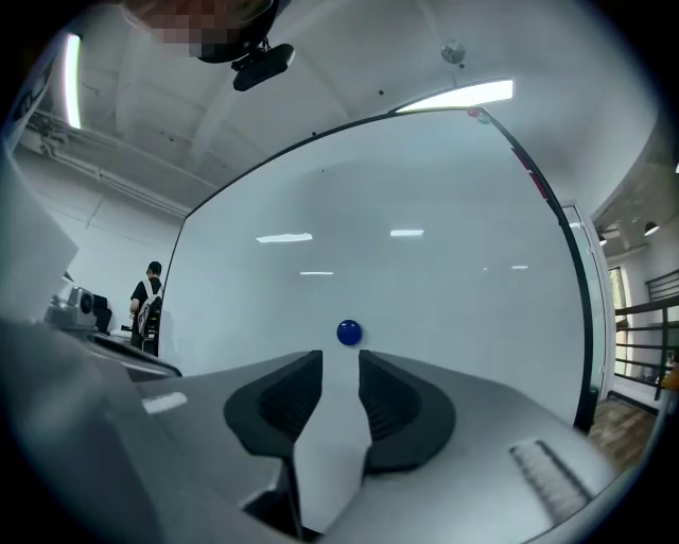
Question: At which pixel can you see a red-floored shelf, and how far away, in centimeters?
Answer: This image doesn't seem to have a red-floored shelf in it.

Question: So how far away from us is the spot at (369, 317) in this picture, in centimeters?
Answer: The spot at (369, 317) sits about 18.0 cm away.

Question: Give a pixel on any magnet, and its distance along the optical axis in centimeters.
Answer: (348, 332), 18.1 cm

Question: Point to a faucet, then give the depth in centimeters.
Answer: I can't answer that: there isn't a faucet in the photo.

